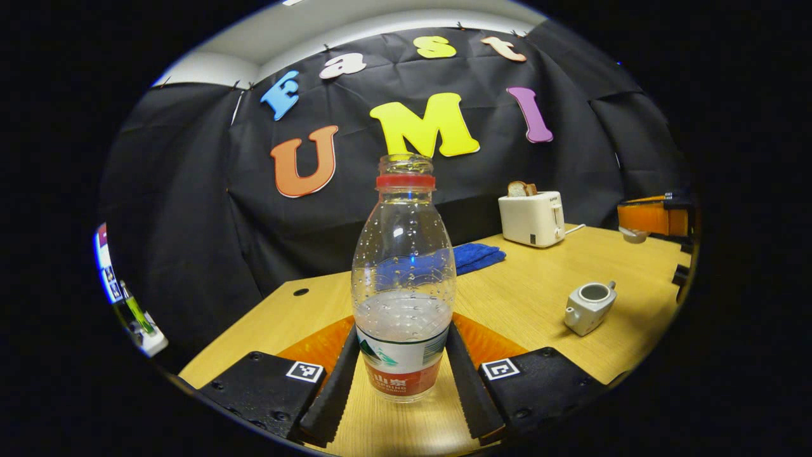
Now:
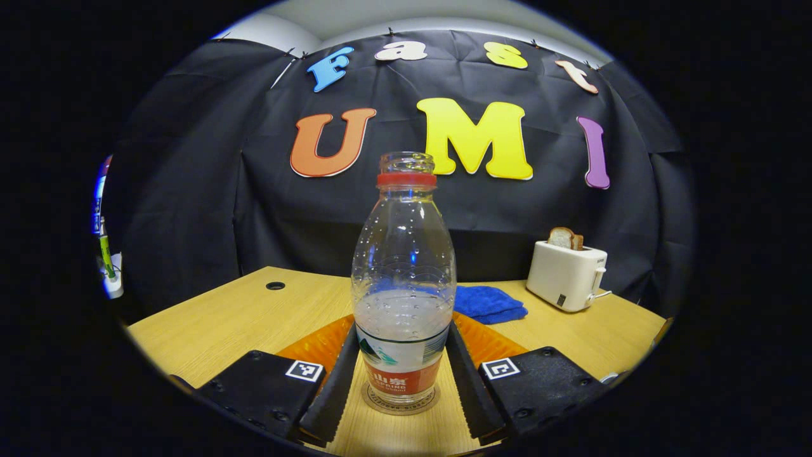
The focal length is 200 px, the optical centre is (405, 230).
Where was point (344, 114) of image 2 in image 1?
[310, 135]
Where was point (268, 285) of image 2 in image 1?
[294, 293]
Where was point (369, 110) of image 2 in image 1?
[331, 127]
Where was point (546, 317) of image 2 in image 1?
[524, 255]
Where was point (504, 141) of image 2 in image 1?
[449, 126]
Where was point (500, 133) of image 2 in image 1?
[444, 120]
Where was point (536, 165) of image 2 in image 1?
[481, 138]
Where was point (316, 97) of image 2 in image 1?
[279, 125]
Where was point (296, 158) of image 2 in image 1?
[281, 183]
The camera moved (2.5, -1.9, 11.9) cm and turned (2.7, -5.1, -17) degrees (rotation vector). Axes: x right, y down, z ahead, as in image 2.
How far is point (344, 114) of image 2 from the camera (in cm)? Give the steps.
Match in image 1: (310, 135)
Lens distortion: too large to triangulate
Depth by eye ≈ 51.7 cm
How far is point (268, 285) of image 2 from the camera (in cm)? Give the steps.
Match in image 1: (294, 293)
Lens distortion: too large to triangulate
Depth by eye ≈ 40.0 cm
